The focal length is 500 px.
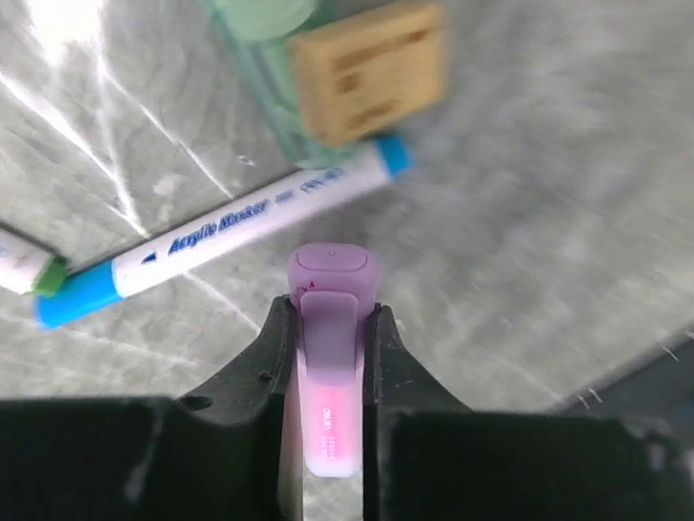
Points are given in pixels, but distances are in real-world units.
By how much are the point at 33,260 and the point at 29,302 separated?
2.6cm

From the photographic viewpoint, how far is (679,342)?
0.735ft

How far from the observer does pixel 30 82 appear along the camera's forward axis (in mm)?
117

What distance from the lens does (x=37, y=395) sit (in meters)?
0.196

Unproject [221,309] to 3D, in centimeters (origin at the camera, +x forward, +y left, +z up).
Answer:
(17.5, 4.4, -1.7)

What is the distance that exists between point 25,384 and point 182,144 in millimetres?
125

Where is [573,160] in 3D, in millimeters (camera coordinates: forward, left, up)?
(148, -69, 31)

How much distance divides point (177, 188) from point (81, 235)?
0.034 m

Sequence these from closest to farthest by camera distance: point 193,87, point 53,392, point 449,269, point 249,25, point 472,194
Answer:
1. point 249,25
2. point 193,87
3. point 472,194
4. point 449,269
5. point 53,392

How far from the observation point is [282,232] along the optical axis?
15.5cm

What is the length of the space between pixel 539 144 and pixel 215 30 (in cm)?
9.4

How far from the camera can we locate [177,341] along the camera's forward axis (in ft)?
0.601

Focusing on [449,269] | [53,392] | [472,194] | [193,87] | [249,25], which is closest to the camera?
[249,25]

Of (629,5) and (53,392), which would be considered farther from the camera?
(53,392)

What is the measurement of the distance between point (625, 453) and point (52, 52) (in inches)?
5.19

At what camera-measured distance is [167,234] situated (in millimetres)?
148

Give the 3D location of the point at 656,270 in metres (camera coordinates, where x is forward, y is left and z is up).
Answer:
(0.188, -0.121, -0.004)

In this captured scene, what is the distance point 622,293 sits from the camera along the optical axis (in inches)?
7.66

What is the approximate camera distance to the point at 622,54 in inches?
5.00

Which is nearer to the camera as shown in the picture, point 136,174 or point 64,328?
point 136,174

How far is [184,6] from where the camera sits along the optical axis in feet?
0.358

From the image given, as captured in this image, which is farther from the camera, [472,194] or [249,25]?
[472,194]

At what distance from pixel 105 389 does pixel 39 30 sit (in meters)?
0.137
